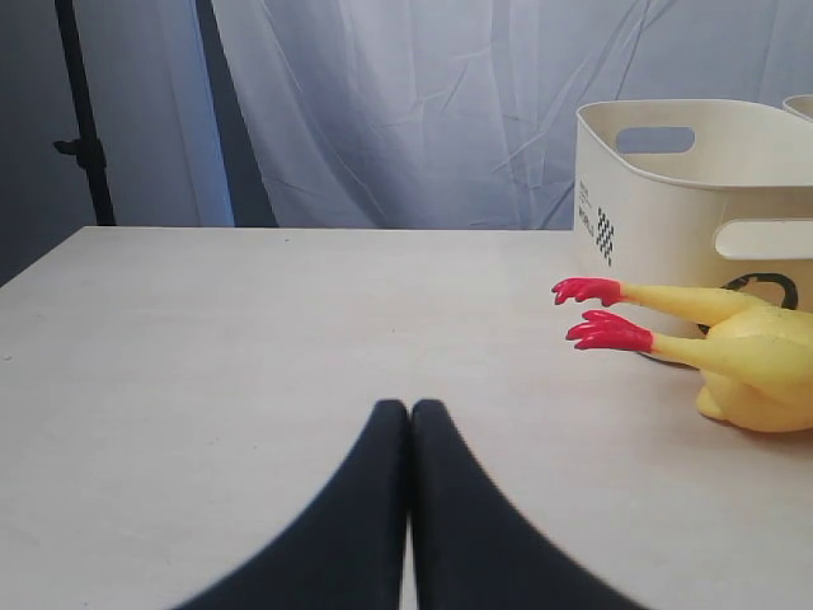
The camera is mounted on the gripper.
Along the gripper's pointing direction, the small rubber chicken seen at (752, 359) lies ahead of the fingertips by 21.2 cm.
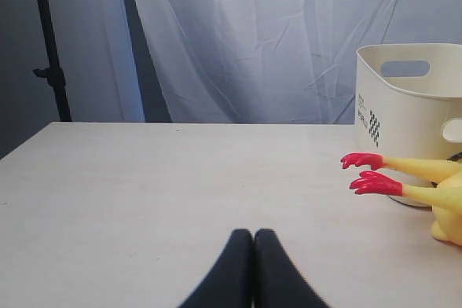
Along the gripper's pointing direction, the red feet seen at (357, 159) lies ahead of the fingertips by 26.4 cm.
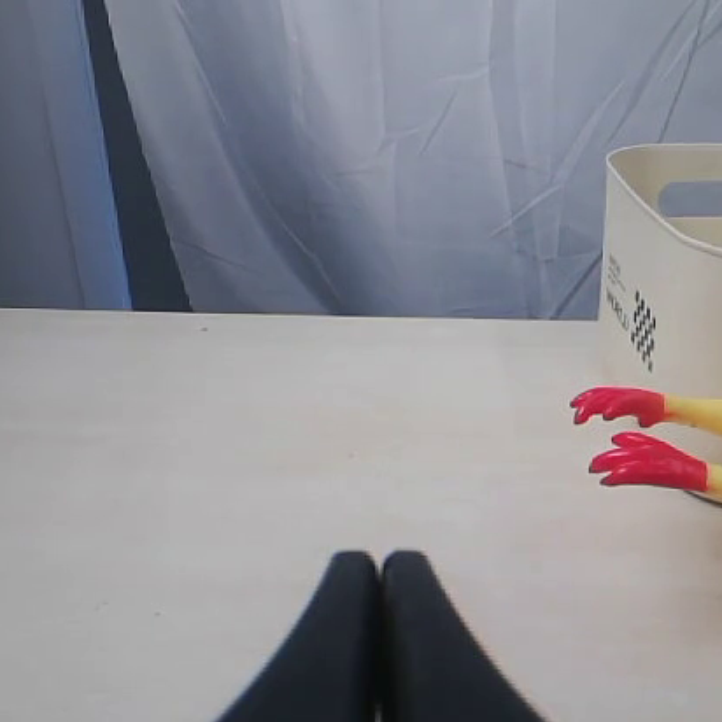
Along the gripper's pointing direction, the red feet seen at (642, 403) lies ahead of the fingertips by 26.2 cm.
